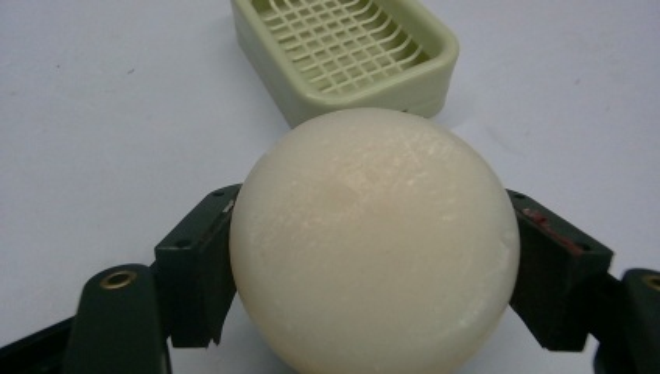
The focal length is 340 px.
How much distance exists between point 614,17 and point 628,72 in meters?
0.05

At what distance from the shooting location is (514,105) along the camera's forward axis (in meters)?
0.18

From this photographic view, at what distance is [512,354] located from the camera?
12.2 centimetres

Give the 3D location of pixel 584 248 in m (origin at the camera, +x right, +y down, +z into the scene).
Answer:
(0.051, 0.012, 0.067)

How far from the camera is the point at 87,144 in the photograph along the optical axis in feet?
0.55

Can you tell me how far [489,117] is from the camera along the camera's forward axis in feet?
0.59

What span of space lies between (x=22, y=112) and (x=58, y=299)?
0.370ft

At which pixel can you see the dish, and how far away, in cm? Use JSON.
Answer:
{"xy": [343, 53], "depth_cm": 17.9}

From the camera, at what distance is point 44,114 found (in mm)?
179

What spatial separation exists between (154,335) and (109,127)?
160 millimetres

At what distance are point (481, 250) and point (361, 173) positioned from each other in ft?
0.09

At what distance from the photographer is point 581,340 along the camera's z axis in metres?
0.07

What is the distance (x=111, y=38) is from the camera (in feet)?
0.69

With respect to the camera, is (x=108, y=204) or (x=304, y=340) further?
(x=108, y=204)

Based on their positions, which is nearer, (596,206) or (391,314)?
(391,314)

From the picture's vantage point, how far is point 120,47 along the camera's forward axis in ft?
0.68

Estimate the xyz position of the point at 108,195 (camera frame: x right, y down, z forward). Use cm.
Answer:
(-10.2, 0.4, 15.4)

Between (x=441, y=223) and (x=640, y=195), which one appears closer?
(x=441, y=223)
